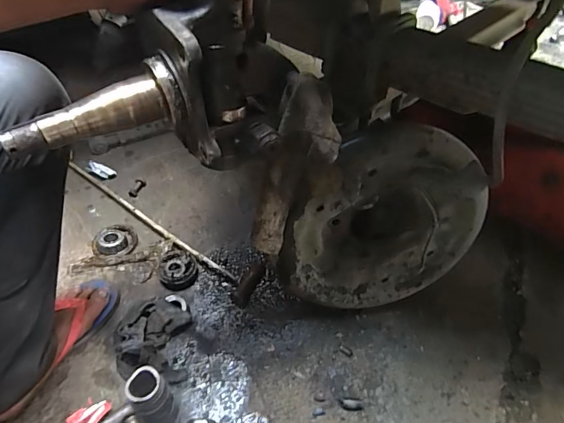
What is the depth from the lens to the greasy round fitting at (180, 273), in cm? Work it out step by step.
Edge pixels: (177, 250), (177, 291)
True size parallel to the image plane ~ 8.0 cm
Size in pixels = 291 - 250 = 41 px
Focal length ~ 400 px
Depth = focal length * true size / size in pixels = 400 * 8.0 / 41 = 78.0 cm
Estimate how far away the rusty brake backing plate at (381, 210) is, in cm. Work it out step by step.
Edge pixels: (287, 217), (485, 217)
True size parallel to the image plane ~ 30.7 cm
Size in pixels = 485 - 287 = 198 px
Depth = focal length * true size / size in pixels = 400 * 30.7 / 198 = 62.0 cm
